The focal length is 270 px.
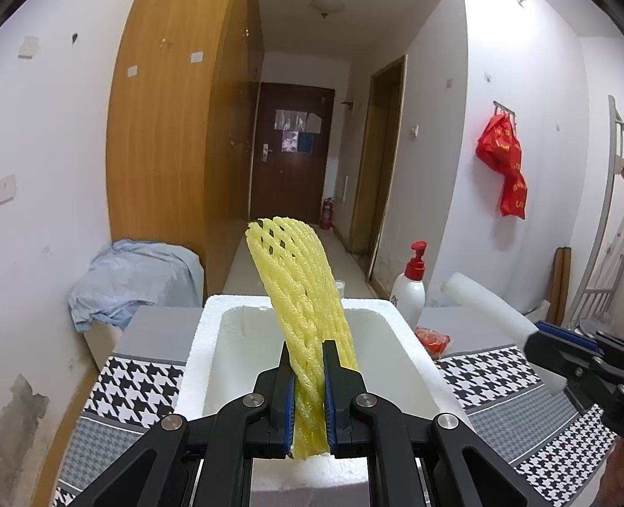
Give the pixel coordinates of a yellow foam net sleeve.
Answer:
(302, 306)

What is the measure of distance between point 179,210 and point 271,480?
135.6cm

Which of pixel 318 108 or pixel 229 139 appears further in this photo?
pixel 318 108

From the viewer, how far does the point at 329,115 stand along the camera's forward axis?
343.4 cm

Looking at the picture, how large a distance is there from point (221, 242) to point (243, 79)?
1376mm

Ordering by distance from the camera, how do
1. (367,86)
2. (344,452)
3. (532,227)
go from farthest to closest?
(367,86) > (532,227) > (344,452)

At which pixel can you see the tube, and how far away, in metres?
(491, 311), 0.125 metres

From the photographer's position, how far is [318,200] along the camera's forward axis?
3875 millimetres

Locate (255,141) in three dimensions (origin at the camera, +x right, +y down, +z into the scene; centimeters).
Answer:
(-77.2, -157.6, 344.3)

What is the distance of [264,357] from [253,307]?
0.058m

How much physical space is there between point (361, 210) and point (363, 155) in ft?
1.960

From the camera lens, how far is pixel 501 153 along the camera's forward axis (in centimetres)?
108.1

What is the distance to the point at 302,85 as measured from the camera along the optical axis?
3.226 metres

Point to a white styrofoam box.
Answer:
[208,324]

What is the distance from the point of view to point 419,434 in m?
0.062

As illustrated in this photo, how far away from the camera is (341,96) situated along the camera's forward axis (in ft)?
10.966

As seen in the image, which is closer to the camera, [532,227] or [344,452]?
[344,452]

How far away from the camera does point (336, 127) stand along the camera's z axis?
3.508m

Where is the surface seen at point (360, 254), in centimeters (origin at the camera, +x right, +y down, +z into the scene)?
(55.7, 0.9, 300.8)

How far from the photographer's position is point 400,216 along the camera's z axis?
1.877 meters
